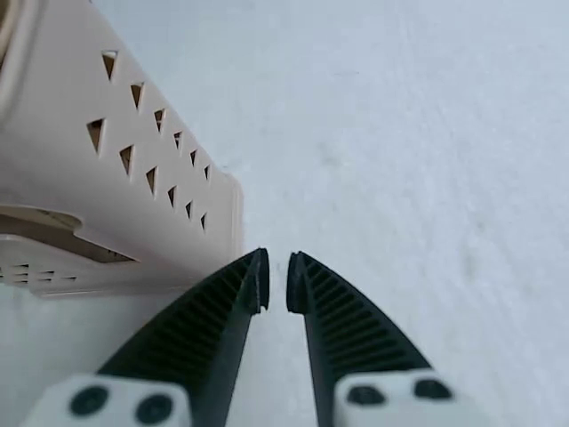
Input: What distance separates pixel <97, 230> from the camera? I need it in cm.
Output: 15
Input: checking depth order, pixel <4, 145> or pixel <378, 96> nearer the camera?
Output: pixel <4, 145>
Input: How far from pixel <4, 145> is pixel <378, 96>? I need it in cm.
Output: 21
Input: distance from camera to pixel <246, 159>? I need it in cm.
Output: 27
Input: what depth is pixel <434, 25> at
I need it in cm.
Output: 27
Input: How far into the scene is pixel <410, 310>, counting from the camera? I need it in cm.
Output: 21
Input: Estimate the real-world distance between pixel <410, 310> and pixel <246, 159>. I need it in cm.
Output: 14
